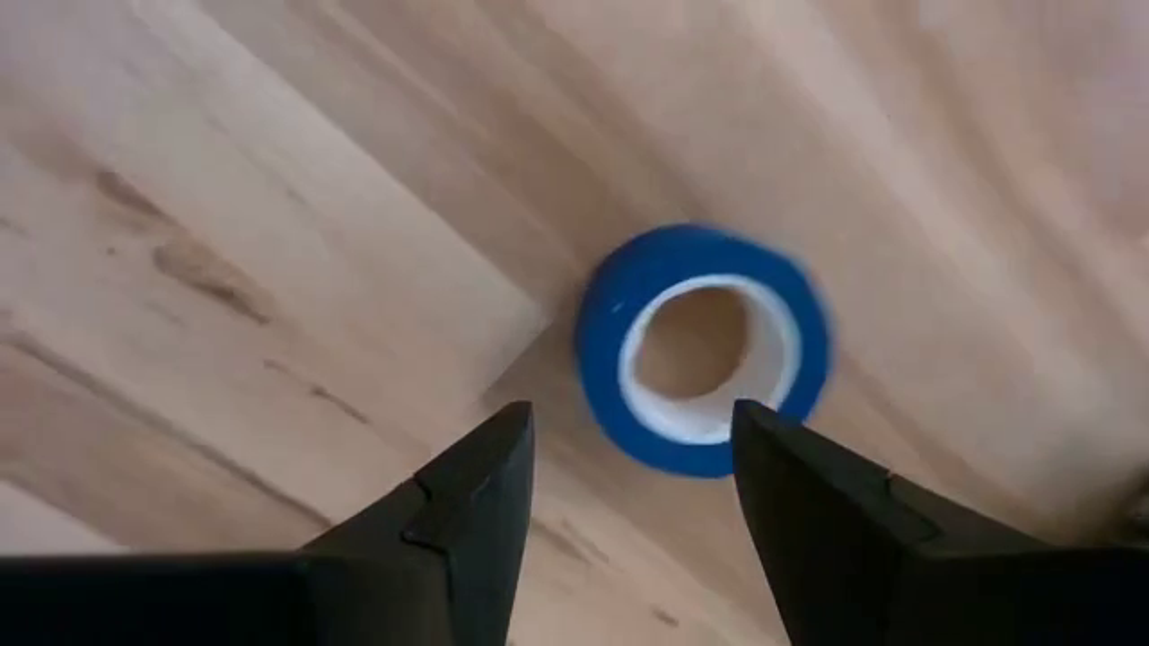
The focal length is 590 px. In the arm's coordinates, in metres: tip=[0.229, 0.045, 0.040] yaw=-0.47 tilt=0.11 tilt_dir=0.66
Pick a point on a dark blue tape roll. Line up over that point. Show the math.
Dark blue tape roll: pixel (702, 350)
Where the gripper would land: (621, 372)
Gap right in the picture ~ 0.026 m
Gap up in the picture ~ -0.005 m (as if seen from straight overhead; perspective puts the point's pixel above the landing spot)
Picture right, in the arm's axes = (cos(yaw), sin(yaw)) = (cos(-0.47), sin(-0.47)) = (0.892, -0.453)
Picture up, in the arm's axes = (-sin(yaw), cos(yaw)) = (0.453, 0.892)
Move = gap right * picture right + gap up * picture up = 0.026 * (0.892, -0.453) + (-0.005) * (0.453, 0.892) = (0.021, -0.016) m
Goal = tip + move = (0.229, 0.045) + (0.021, -0.016) = (0.250, 0.029) m
Length of the move = sqrt(0.021**2 + (-0.016)**2) = 0.026 m
Lined up already (within 0.02 m)? 0.026 >= 0.02, so no
